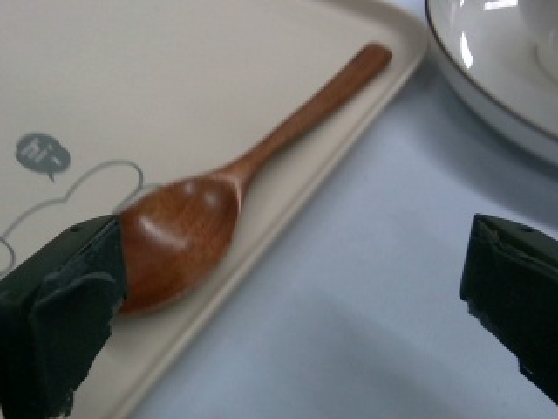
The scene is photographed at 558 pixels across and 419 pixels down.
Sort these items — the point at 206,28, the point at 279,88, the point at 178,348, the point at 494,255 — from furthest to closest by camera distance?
the point at 206,28 → the point at 279,88 → the point at 178,348 → the point at 494,255

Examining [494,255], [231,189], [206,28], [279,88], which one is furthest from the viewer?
[206,28]

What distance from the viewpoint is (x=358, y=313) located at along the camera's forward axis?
0.138 metres

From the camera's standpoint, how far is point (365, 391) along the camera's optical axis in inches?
4.93

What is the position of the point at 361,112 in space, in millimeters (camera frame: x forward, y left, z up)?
(187, -40, 47)

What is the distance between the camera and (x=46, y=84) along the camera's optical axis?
0.640 feet

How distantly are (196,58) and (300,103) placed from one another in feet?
0.218

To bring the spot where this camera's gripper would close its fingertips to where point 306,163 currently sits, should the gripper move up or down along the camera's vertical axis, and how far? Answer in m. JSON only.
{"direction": "up", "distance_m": 0.027}

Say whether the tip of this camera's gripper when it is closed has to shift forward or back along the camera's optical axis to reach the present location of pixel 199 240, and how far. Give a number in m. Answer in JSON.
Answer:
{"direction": "forward", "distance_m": 0.025}

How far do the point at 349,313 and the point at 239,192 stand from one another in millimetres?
63

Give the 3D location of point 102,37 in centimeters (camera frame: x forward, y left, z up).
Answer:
(21.6, 10.3, 10.1)

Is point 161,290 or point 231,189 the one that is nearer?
point 161,290

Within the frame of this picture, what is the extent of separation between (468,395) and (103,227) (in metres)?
0.123

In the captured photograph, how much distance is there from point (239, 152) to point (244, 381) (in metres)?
0.096

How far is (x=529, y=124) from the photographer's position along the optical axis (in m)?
0.143

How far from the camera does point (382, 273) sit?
0.481 ft

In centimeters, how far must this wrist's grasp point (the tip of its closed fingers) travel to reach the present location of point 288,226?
4.3

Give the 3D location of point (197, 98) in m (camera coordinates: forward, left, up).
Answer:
(0.191, 0.041, 0.056)

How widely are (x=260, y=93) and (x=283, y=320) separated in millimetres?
115

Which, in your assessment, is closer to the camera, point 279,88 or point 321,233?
point 321,233

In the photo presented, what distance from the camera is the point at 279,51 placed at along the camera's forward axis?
21.0 centimetres

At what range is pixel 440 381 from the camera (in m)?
0.128

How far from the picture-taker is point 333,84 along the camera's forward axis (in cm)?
18.8

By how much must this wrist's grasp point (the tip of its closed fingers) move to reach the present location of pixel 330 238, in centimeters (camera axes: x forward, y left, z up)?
(4.1, -1.7, -0.5)

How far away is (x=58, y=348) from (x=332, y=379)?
0.295 ft

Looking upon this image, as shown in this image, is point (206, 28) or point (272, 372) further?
point (206, 28)

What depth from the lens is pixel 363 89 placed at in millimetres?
194
